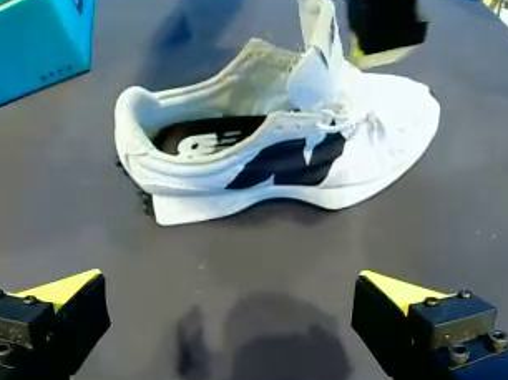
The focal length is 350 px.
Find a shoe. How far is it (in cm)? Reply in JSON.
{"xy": [278, 126], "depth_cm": 23.7}
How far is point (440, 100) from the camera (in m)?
0.353
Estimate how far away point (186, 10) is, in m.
0.494
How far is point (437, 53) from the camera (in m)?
0.394
